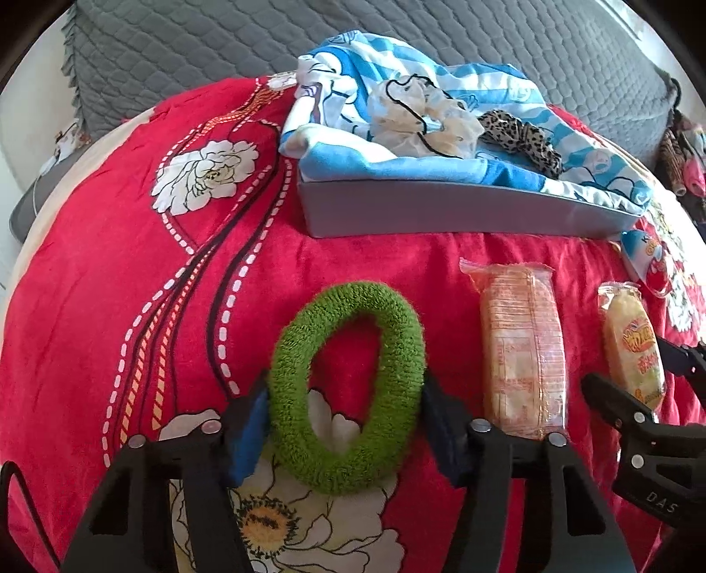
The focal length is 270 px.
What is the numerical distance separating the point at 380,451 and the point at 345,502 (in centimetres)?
2.8

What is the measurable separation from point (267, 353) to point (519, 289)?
4.66 inches

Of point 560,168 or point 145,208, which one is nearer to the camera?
point 145,208

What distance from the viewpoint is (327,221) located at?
0.139 m

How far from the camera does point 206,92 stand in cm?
26.2

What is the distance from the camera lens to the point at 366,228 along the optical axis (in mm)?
146

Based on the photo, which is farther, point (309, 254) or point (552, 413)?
point (309, 254)

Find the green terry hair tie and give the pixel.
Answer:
[348, 388]

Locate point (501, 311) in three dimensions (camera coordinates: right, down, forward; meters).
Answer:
(0.066, 0.004, 0.105)

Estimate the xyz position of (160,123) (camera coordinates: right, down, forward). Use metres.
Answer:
(-0.232, -0.221, 0.220)

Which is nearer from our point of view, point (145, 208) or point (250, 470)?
point (250, 470)

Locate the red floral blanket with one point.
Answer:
(110, 287)

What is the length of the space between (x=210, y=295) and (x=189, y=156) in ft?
0.467

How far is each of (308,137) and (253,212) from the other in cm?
6.6

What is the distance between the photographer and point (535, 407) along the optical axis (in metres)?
0.084

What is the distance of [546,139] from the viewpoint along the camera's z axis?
16.1 cm

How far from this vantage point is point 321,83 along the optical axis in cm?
15.4

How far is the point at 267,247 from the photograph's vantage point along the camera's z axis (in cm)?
14.2

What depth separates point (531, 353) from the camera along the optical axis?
0.095m
